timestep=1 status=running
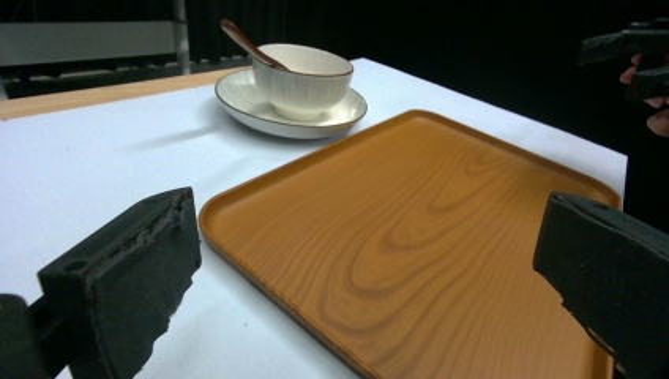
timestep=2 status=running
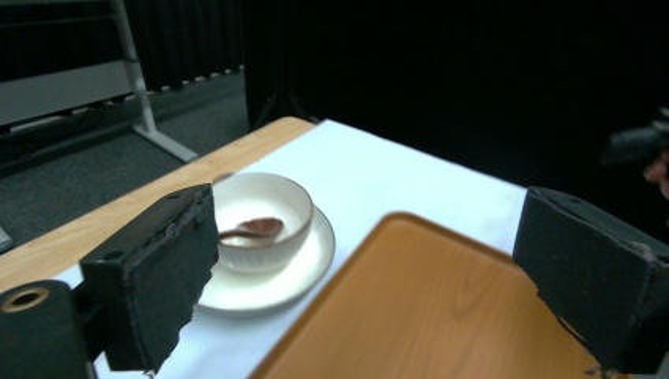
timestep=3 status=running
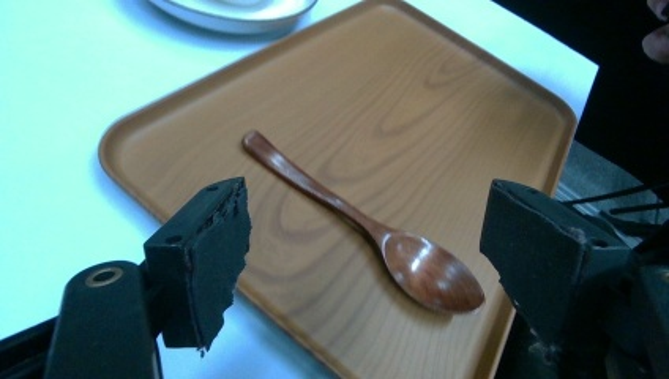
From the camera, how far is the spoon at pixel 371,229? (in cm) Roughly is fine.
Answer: 22
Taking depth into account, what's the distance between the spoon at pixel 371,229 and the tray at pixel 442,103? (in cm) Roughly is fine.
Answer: 18
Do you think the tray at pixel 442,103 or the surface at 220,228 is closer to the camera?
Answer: surface at 220,228
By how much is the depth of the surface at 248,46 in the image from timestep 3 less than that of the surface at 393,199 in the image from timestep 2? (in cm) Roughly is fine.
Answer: 18
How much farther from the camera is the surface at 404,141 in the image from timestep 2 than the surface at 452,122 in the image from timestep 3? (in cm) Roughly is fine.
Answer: 105
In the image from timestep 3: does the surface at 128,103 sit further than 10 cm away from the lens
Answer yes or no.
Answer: yes
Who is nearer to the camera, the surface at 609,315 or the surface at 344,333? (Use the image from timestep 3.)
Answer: surface at 609,315
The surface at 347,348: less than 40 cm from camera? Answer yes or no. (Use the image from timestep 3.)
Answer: yes
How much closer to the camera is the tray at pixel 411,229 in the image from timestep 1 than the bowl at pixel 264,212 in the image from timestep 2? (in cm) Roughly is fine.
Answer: 10
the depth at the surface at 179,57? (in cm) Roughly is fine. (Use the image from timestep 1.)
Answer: 172
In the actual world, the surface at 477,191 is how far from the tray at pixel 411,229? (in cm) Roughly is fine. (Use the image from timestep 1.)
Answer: 11
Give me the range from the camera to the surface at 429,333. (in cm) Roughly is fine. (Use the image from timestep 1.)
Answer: 21
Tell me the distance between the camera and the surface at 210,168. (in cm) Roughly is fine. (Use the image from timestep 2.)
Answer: 55
